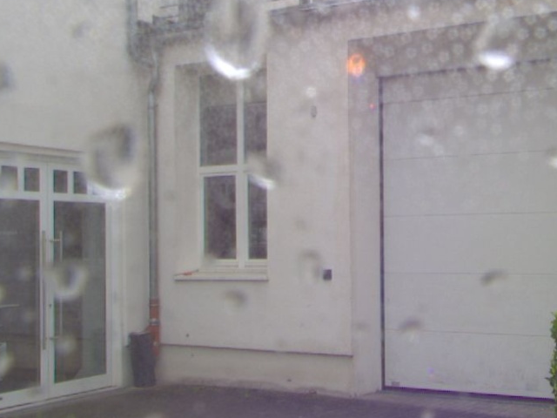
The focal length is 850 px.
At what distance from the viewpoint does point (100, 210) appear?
1153 cm

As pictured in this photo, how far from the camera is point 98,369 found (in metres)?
10.4

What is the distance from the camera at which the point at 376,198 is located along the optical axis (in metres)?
9.46

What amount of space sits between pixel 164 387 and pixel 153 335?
63 centimetres

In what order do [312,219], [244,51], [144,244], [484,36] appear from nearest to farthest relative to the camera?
[484,36], [312,219], [244,51], [144,244]

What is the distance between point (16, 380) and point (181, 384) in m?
2.17

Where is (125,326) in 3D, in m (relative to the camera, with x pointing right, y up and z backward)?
(-1.75, -1.31, -10.27)

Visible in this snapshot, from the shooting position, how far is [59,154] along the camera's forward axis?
31.5 feet

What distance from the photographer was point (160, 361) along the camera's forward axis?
10.5 m

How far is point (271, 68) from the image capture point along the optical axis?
9603 mm

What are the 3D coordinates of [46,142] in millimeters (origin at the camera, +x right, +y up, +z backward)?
(-2397, 668, -9408)

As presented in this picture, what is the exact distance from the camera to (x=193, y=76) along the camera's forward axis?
10.7 meters

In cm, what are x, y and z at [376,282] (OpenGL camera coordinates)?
(109, -79, -942)

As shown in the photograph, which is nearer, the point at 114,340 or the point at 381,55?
the point at 381,55

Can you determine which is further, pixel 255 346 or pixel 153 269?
pixel 153 269

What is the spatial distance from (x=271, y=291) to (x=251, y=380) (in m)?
1.02

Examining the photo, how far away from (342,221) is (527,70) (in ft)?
8.04

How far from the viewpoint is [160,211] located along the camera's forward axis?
34.3 ft

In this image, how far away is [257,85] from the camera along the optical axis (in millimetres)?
10510

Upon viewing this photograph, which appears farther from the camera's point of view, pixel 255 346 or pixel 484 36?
pixel 255 346

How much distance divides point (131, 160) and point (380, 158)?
9.83 ft

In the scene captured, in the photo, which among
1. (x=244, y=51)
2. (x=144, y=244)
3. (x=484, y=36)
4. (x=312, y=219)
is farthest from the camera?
(x=144, y=244)

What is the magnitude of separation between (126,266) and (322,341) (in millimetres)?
2602
